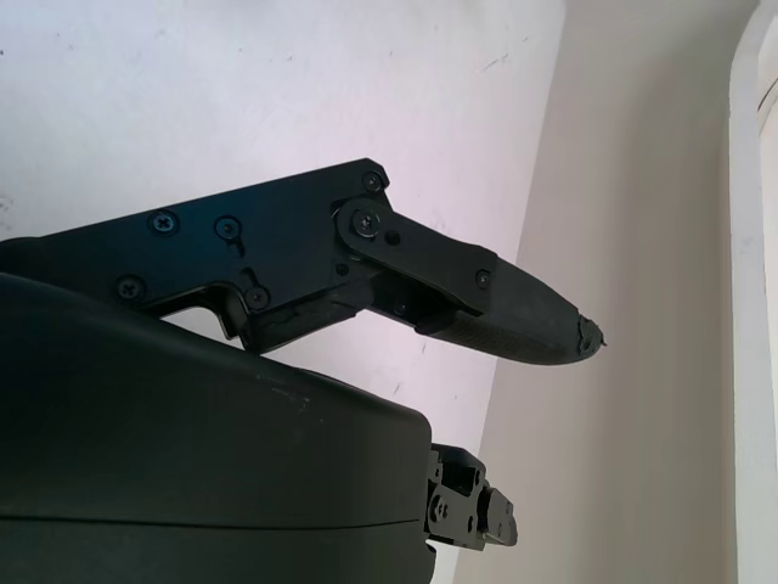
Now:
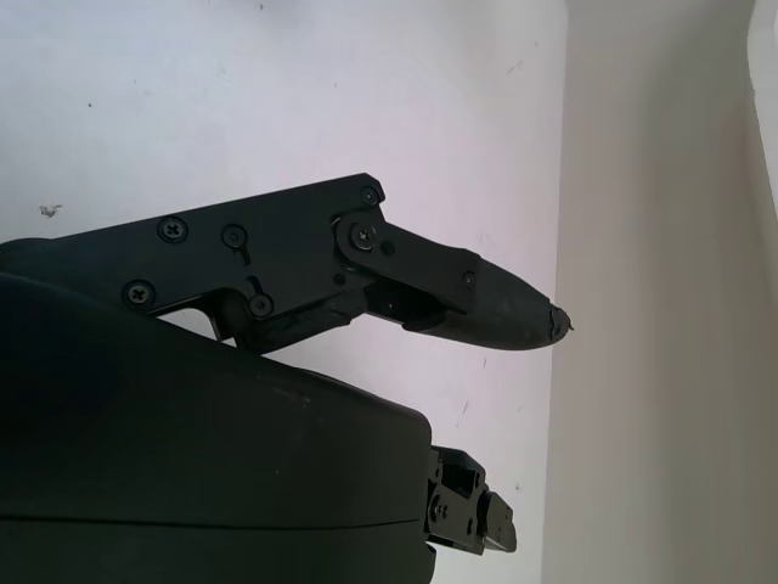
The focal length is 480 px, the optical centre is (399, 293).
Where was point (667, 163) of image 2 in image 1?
[639, 173]
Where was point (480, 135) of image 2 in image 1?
[450, 124]
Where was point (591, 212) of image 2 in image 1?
[559, 212]
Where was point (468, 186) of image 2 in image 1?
[429, 174]
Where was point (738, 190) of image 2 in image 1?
[699, 209]
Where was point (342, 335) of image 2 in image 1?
hidden
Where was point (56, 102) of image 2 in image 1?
out of view
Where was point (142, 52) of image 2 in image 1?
[70, 5]
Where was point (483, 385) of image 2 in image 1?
[420, 369]
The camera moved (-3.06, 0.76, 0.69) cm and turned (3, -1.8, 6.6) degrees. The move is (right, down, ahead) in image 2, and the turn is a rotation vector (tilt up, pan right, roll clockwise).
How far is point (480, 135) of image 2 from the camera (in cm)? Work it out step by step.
In image 1: (450, 124)
Lens distortion: small
Without the rotation = (450, 124) rotated by (-3, 1.8, -6.6) degrees = (446, 146)
Parallax in x = 446 − 480 = -34 px
Pixels from centre = 446 − 399 = 47 px
Depth = (focal length × move right − pixels from centre × move ahead) ÷ parallax = (480 × (-3.06) − 47 × 0.69) ÷ (-34) = (-1468.8 − 32.43) ÷ (-34) = -1501.23 ÷ (-34) = 44.2 cm
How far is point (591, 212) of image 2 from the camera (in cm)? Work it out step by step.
In image 1: (559, 212)
Lens distortion: small
Without the rotation = (559, 212) rotated by (-3, 1.8, -6.6) degrees = (565, 218)
Parallax in x = 565 − 591 = -26 px
Pixels from centre = 565 − 399 = 166 px
Depth = (focal length × move right − pixels from centre × move ahead) ÷ parallax = (480 × (-3.06) − 166 × 0.69) ÷ (-26) = (-1468.8 − 114.54) ÷ (-26) = -1583.34 ÷ (-26) = 60.9 cm
